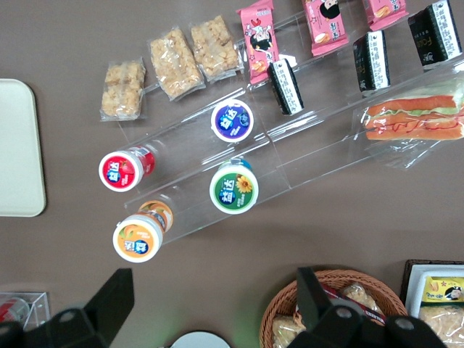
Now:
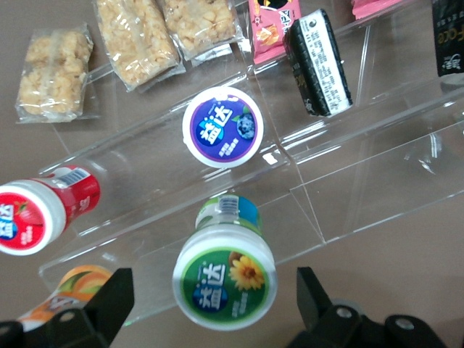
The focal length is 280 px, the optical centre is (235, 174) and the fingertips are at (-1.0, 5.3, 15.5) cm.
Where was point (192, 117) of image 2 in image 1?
[216, 114]
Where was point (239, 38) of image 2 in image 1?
[241, 68]
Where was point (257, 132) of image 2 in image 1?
[250, 122]
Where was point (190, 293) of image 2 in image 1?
[218, 194]
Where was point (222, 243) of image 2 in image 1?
[232, 169]
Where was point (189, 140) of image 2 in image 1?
[214, 127]
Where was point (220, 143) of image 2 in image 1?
[230, 128]
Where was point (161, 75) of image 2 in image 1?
[190, 90]
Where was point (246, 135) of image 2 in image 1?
[244, 124]
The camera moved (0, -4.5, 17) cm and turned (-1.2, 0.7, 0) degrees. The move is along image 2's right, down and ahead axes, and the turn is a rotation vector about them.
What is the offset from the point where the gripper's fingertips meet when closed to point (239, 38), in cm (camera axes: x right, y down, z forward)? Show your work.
Match in image 1: (241, 68)
Lens distortion: small
Corrected for the turn = (241, 68) rotated by (1.2, -0.7, 0) degrees = (238, 61)
Parallax in y = 61 - 38 = 23 px
Pixels from centre = 61 - 174 = -113 px
Depth = (focal length * move down - pixels from centre * move ahead) / parallax = (280 * (-4.5) - (-113) * 17) / 23 = (-1260 - (-1921)) / 23 = 661 / 23 = 28.7 cm
Right of the camera = (x - centre x) * depth / focal length = (239 - 235) * 28.7 / 280 = 0.4 cm
Down from the camera = (y - centre y) * depth / focal length = (38 - 174) * 28.7 / 280 = -13.9 cm
From the fingertips = (right, down, depth) - fingertips = (0.4, -13.9, 28.7) - (-1.0, 5.3, 15.5) = (1.4, -19.2, 13.2) cm
If I closed now, would that point be between the fingertips? no
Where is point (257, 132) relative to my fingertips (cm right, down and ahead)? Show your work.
Match in image 1: (250, 122)
Lens distortion: small, but there's too little parallax to triangulate reliably
Depth by eye ≈ 18.7 cm
Right of the camera = (x - centre x) * depth / focal length = (257 - 235) * 18.7 / 280 = 1.5 cm
Down from the camera = (y - centre y) * depth / focal length = (132 - 174) * 18.7 / 280 = -2.8 cm
From the fingertips = (right, down, depth) - fingertips = (1.5, -2.8, 18.7) - (-1.0, 5.3, 15.5) = (2.5, -8.1, 3.2) cm
If I closed now, would that point be between the fingertips? no
